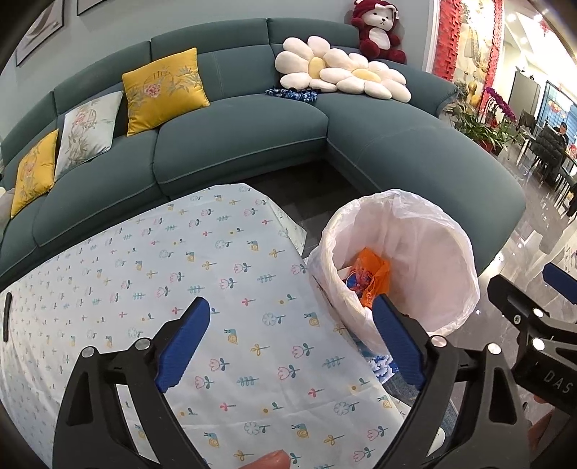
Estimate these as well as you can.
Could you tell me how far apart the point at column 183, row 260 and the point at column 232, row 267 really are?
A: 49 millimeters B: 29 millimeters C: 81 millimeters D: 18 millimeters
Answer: C
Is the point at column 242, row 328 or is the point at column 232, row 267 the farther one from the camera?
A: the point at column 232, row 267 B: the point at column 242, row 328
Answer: A
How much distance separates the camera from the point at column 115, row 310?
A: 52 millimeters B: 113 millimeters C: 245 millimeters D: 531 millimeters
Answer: C
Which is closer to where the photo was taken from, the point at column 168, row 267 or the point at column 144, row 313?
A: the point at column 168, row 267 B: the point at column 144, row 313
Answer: B
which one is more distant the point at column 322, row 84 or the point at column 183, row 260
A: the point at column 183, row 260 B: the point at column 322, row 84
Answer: B
